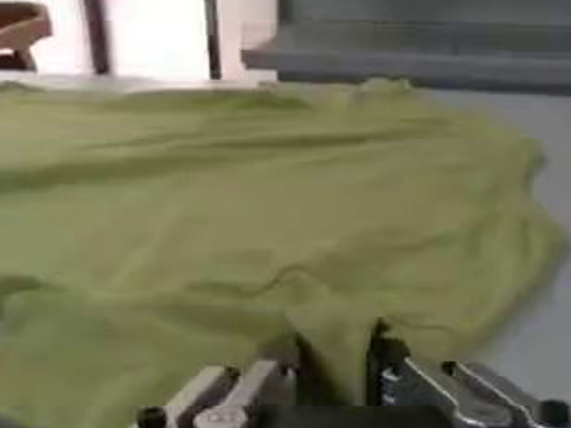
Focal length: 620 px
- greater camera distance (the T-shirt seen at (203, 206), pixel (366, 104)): pixel (366, 104)
